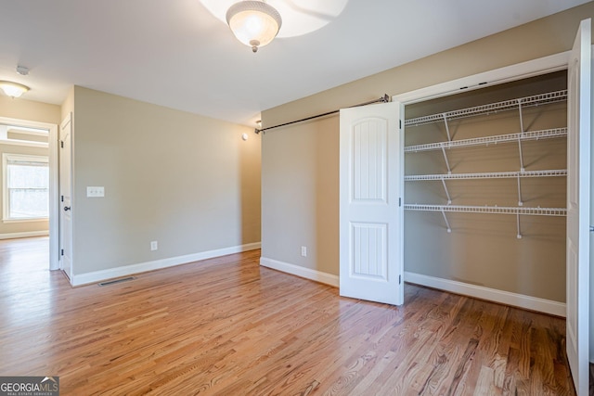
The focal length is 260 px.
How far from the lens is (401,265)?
2.73m

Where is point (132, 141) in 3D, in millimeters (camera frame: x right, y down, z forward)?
(-2383, -819, 3818)

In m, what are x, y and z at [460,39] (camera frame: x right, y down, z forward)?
(1.45, -1.40, 2.33)

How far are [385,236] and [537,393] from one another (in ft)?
4.96

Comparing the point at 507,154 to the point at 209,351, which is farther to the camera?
the point at 507,154

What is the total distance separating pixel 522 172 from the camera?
2482mm

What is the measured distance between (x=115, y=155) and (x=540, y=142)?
501 cm

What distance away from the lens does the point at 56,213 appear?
4.00 m

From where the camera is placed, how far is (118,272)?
12.1 feet

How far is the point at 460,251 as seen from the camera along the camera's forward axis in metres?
3.04

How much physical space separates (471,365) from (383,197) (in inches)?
60.2

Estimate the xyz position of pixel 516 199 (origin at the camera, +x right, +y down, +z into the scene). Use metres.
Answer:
(2.24, 0.02, 2.69)

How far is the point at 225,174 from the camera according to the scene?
4.93 metres

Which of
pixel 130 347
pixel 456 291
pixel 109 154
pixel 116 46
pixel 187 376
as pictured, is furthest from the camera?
pixel 109 154

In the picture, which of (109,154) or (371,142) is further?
(109,154)

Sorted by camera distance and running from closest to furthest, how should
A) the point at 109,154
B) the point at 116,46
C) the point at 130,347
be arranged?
the point at 130,347 → the point at 116,46 → the point at 109,154

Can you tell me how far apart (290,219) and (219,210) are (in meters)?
1.65

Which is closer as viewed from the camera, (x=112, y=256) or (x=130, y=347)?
(x=130, y=347)

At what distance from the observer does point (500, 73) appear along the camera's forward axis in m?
2.23

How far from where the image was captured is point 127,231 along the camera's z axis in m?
3.79

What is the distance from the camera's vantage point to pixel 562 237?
2.44 m

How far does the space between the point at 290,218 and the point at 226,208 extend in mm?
1638

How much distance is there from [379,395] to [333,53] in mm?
2747
